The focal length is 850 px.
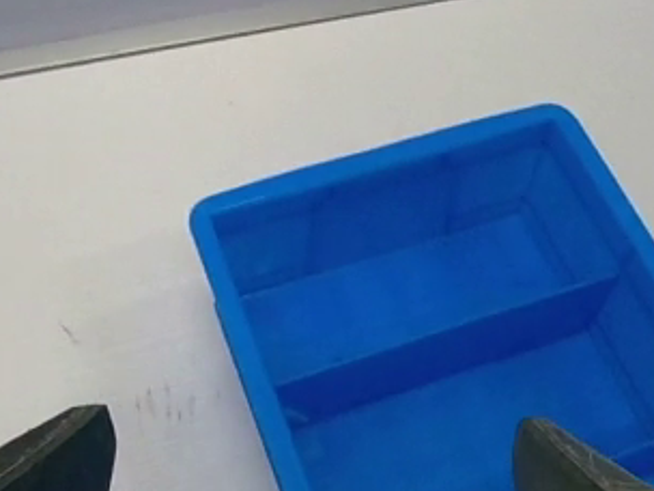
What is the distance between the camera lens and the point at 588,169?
41.4 cm

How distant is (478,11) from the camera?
59.2 cm

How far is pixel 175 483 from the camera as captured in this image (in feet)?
1.341

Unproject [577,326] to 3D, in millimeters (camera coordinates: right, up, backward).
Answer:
(132, -43, -443)

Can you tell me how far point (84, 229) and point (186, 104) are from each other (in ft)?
0.352

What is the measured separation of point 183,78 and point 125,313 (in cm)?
17.2

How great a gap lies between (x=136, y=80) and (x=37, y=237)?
0.127m

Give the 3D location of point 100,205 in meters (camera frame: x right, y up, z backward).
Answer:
(-0.132, 0.022, -0.498)

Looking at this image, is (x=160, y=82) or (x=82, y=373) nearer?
(x=82, y=373)

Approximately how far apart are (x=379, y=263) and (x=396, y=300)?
0.081 ft

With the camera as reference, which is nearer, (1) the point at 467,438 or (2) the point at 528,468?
(2) the point at 528,468

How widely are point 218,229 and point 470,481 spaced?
0.569 ft

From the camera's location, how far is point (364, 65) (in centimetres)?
56.3

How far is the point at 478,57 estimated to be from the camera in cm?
57.0

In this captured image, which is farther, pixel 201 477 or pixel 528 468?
pixel 201 477

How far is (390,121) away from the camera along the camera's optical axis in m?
0.539

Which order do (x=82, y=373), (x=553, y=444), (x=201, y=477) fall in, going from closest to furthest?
(x=553, y=444) < (x=201, y=477) < (x=82, y=373)

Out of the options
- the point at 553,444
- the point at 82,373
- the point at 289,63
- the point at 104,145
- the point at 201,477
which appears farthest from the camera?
the point at 289,63

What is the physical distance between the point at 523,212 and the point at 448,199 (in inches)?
2.33

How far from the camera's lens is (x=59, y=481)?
122 millimetres

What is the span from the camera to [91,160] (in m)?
0.516

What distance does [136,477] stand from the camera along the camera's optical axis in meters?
0.410

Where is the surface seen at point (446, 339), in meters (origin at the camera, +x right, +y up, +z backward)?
(0.057, -0.045, -0.399)
